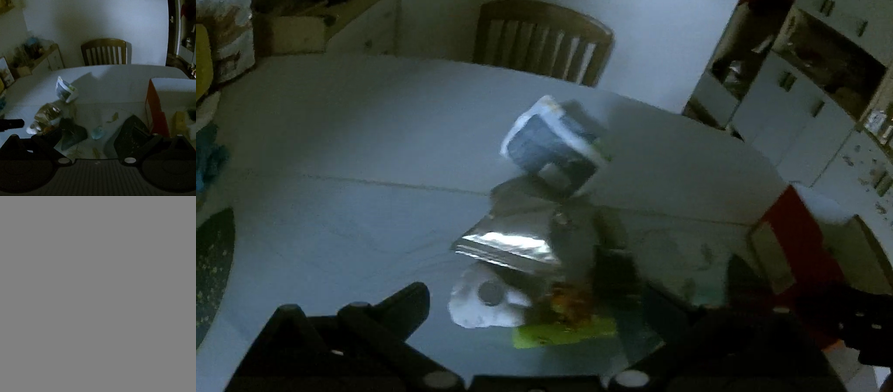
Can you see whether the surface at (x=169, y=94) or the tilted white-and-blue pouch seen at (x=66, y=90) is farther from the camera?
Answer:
The tilted white-and-blue pouch seen at (x=66, y=90).
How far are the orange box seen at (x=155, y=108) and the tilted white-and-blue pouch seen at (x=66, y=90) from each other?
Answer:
30.2 centimeters.
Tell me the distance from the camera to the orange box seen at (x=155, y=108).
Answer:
23.4 centimeters.
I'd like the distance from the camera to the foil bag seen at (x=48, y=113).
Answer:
34.2 centimeters.
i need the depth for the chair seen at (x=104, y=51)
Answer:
111.4 centimeters.
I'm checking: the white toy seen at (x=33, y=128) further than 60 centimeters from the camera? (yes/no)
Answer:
No.
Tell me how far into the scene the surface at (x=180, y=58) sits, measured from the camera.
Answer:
220.7 centimeters.
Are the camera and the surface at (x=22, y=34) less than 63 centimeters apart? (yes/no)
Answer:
No.
